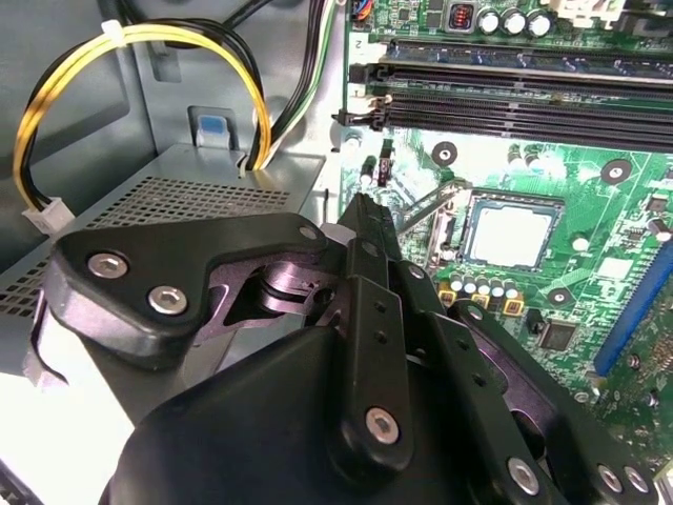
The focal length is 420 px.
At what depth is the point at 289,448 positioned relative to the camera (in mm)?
61

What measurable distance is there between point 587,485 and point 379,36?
0.541 ft

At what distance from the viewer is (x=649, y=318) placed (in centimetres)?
20.5

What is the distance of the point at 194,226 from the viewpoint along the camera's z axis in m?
0.091

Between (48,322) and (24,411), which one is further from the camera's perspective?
(24,411)

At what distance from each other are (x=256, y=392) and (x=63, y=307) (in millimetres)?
34

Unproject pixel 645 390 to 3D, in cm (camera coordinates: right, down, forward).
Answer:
(15.1, 6.9, 20.1)

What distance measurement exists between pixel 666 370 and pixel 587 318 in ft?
0.158

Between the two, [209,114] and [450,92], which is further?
[209,114]

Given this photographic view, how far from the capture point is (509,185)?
197 mm

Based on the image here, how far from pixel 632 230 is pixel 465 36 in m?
0.123

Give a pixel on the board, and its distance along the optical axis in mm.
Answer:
(589, 180), 188 mm

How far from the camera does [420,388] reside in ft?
0.282

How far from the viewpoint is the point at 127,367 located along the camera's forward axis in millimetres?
67

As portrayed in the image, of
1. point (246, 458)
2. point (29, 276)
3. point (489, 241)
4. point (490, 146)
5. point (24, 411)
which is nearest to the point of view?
point (246, 458)

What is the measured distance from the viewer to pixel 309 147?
0.706 ft

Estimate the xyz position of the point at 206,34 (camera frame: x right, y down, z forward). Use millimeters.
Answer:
(-42, -70, 134)

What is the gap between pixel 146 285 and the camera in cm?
7.1
